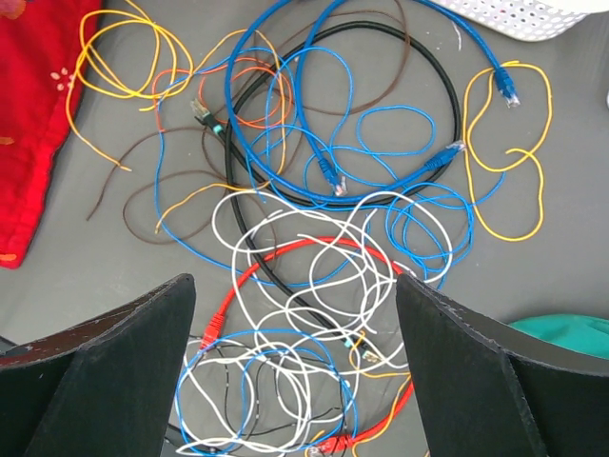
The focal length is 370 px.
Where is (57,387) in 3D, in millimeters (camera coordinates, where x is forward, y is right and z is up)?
(64, -43, -27)

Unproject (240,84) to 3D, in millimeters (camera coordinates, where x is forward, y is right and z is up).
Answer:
(405, -70, 161)

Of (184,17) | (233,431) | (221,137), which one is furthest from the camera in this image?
(184,17)

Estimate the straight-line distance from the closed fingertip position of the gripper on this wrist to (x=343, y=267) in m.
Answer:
0.234

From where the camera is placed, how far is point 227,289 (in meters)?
0.380

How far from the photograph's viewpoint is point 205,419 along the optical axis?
36.5cm

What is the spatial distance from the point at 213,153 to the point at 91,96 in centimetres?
15.5

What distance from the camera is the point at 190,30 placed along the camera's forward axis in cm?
41.7

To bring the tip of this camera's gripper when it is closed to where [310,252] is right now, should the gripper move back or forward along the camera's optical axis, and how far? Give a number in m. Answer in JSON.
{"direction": "forward", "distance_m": 0.232}

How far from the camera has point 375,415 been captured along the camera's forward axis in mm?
360

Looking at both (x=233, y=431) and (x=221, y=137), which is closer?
(x=233, y=431)

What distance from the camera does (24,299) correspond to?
15.19 inches

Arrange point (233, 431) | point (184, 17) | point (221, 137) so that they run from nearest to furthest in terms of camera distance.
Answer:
point (233, 431), point (221, 137), point (184, 17)

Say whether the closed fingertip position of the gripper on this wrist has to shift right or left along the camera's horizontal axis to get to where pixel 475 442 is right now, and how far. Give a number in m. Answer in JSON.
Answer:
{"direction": "right", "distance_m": 0.042}

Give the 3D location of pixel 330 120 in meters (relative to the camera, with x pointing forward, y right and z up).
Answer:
(0.401, 0.028, 0.120)

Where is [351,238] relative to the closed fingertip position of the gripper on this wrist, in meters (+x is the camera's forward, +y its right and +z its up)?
(0.233, 0.052, 0.013)

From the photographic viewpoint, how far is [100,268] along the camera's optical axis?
0.387 meters

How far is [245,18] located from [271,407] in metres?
0.417

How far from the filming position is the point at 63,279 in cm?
38.7

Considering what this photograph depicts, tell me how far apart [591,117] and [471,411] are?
1.442 feet

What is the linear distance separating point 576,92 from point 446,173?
0.169 metres

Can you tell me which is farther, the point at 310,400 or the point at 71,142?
the point at 71,142

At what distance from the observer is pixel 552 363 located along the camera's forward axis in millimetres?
67

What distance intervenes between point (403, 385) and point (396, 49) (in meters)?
0.354

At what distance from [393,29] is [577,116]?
21.8 cm

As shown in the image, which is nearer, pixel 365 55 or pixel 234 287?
pixel 234 287

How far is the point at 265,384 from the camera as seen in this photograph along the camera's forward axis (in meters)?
0.367
